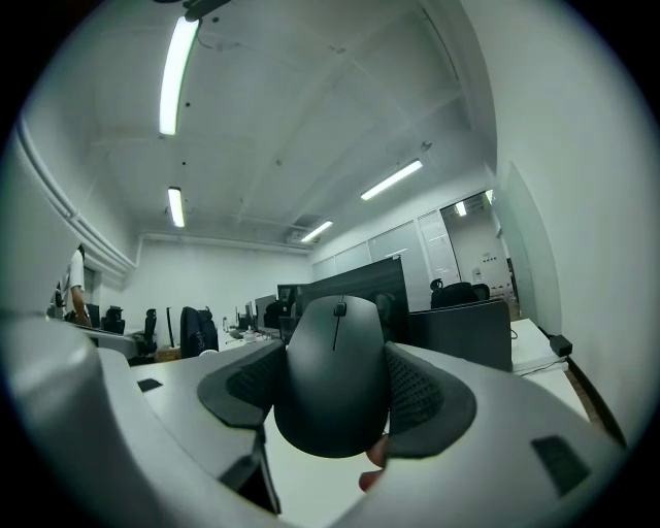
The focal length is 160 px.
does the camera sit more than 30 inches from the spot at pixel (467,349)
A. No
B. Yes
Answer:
A
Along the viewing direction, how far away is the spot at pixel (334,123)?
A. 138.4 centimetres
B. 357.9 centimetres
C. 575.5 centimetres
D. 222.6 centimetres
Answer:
D
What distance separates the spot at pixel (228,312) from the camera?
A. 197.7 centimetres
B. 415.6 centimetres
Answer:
B
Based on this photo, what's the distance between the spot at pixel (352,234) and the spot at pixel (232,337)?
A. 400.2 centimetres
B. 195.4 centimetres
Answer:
A
